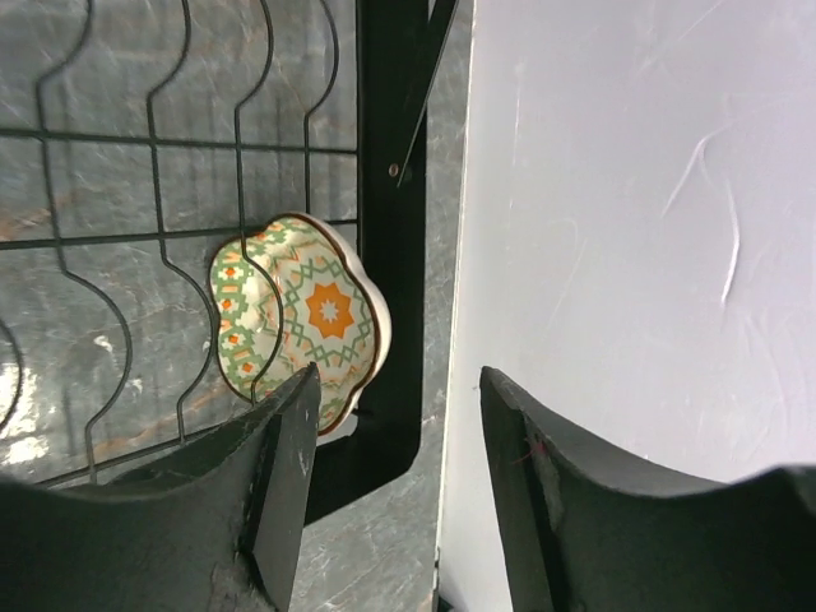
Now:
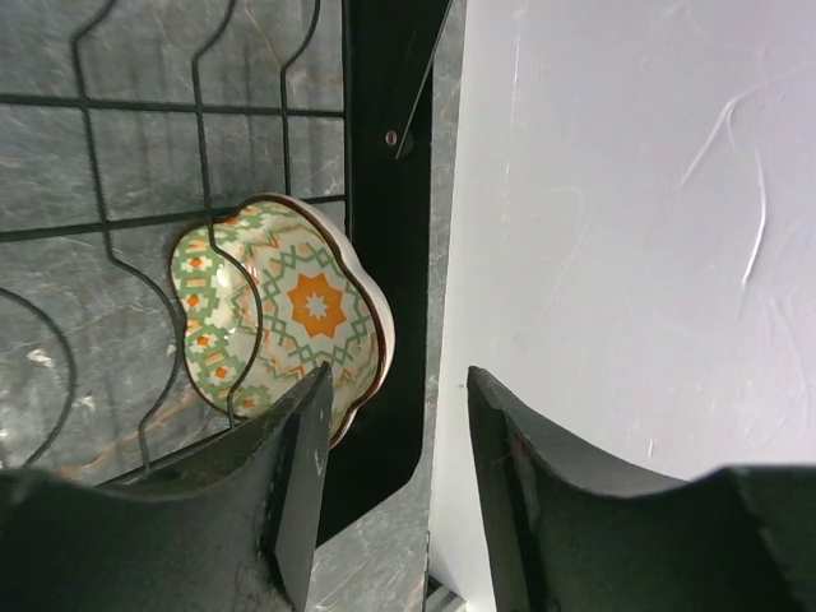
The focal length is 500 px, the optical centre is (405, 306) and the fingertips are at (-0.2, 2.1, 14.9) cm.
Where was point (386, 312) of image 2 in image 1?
[384, 313]
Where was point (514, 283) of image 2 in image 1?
[518, 306]
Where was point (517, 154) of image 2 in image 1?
[518, 190]
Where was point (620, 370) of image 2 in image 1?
[615, 386]
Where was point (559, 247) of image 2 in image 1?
[557, 273]
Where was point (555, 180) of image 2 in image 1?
[552, 212]
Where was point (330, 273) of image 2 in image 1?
[341, 282]
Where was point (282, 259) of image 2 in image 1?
[301, 270]
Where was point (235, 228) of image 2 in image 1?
[263, 242]
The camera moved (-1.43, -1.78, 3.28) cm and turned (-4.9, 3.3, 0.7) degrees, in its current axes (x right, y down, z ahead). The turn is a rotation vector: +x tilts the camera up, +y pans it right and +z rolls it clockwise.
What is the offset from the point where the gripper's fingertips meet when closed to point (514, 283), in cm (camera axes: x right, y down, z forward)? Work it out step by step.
Match in image 1: (518, 306)
Lens distortion: small
Corrected for the turn = (518, 306) rotated by (4.9, -3.3, -0.7) degrees = (488, 262)
Disparity in x = 488 - 514 = -26 px
Pixels from centre = 488 - 405 = 83 px
Depth = (focal length × move right - pixels from centre × move ahead) / disparity = (500 × (-1.43) - 83 × 3.28) / (-26) = (-715 - 272.24) / (-26) = -987.24 / (-26) = 38.0 cm
Right of the camera = (x - centre x) × depth / focal length = (514 - 405) × 38.0 / 500 = 8.3 cm
Down from the camera = (y - centre y) × depth / focal length = (283 - 306) × 38.0 / 500 = -1.7 cm
From the fingertips = (right, down, depth) - fingertips = (8.3, -1.7, 38.0) - (-0.2, 2.1, 14.9) = (8.5, -3.8, 23.1) cm
Between the fingers? no
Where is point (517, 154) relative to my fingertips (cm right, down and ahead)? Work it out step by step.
Match in image 1: (518, 190)
Lens distortion: small
Corrected for the turn = (518, 190) rotated by (4.9, -3.3, -0.7) degrees = (489, 144)
Disparity in x = 489 - 517 = -28 px
Pixels from centre = 489 - 405 = 84 px
Depth = (focal length × move right - pixels from centre × move ahead) / disparity = (500 × (-1.43) - 84 × 3.28) / (-28) = (-715 - 275.52) / (-28) = -990.52 / (-28) = 35.4 cm
Right of the camera = (x - centre x) × depth / focal length = (517 - 405) × 35.4 / 500 = 7.9 cm
Down from the camera = (y - centre y) × depth / focal length = (154 - 306) × 35.4 / 500 = -10.8 cm
From the fingertips = (right, down, depth) - fingertips = (7.9, -10.8, 35.4) - (-0.2, 2.1, 14.9) = (8.1, -12.9, 20.5) cm
Between the fingers? no
